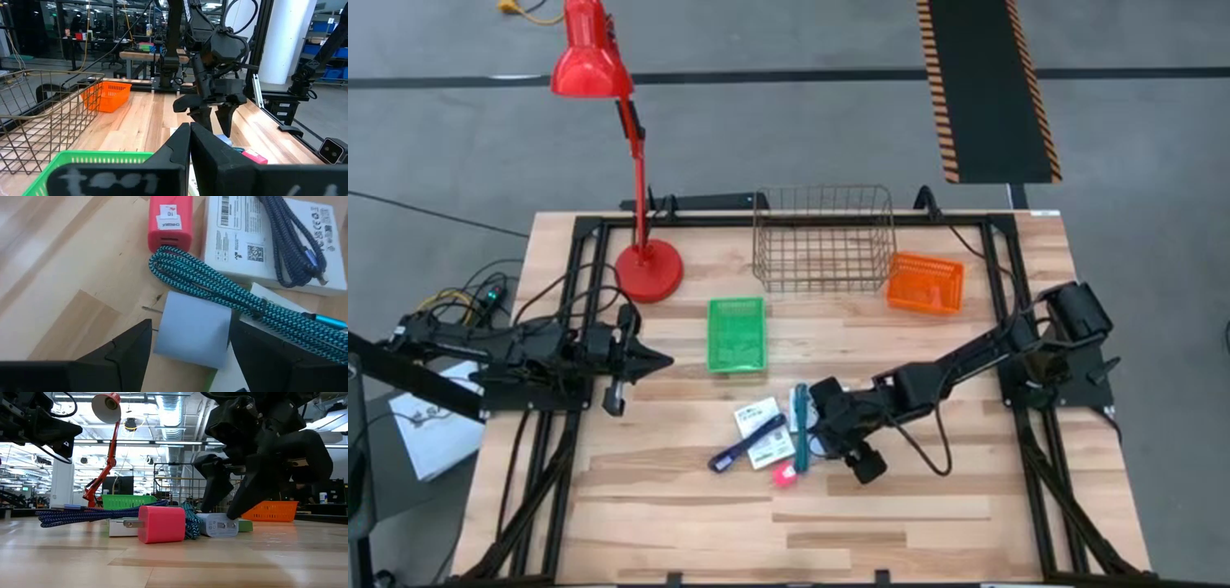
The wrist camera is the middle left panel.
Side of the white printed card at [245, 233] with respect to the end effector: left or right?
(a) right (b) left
(a) right
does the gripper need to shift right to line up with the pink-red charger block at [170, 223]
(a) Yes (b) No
(b) No
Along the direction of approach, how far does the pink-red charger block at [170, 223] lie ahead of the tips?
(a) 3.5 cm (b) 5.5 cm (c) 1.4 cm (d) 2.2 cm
(a) 3.5 cm
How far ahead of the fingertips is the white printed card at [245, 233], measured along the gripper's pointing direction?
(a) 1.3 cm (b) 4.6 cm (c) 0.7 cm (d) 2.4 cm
(b) 4.6 cm
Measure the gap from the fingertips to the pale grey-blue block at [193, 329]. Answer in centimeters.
0.5 cm.
